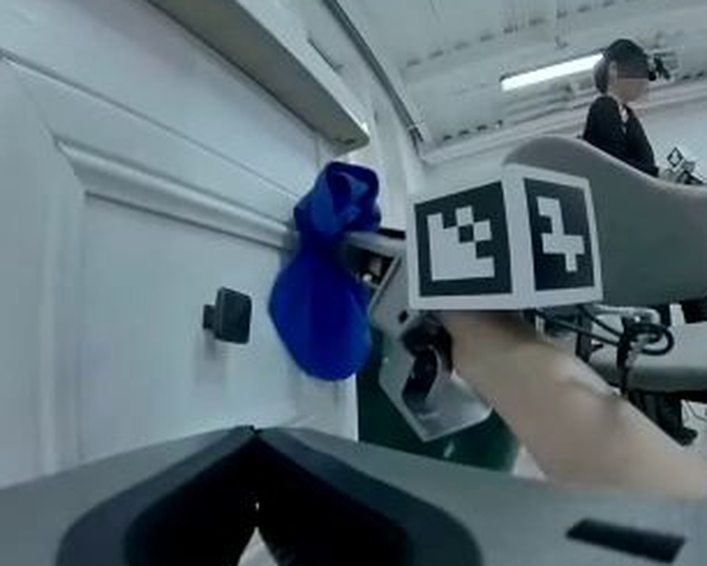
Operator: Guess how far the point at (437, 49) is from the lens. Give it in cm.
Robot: 304.5 cm
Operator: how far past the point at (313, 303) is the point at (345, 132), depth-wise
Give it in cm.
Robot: 10.6 cm
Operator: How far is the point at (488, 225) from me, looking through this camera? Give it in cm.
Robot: 16.5 cm
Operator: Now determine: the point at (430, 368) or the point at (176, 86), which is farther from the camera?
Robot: The point at (430, 368)
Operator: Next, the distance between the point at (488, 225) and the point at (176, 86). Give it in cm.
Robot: 19.8 cm
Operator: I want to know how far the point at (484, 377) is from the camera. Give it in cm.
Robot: 21.2 cm
